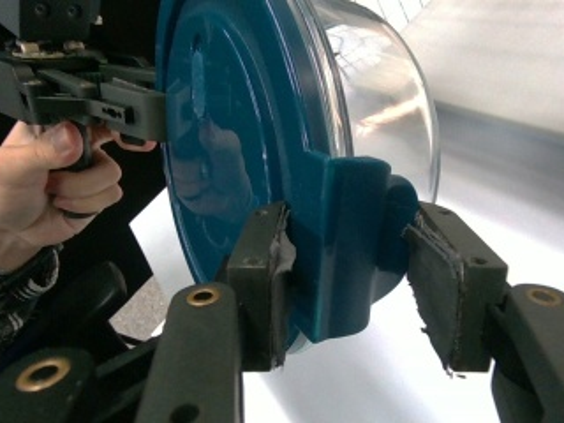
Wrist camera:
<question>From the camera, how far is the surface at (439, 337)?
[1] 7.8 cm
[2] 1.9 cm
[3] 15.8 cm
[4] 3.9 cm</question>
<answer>[1] 7.8 cm</answer>
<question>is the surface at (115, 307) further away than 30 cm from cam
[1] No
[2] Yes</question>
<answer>[2] Yes</answer>
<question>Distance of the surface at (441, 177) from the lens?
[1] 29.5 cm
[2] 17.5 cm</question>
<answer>[1] 29.5 cm</answer>
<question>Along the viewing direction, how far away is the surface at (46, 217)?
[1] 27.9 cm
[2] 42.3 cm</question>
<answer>[1] 27.9 cm</answer>
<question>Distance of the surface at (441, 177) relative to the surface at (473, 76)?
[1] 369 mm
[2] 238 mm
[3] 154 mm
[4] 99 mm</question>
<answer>[4] 99 mm</answer>
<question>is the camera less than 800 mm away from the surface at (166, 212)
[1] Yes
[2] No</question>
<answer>[1] Yes</answer>
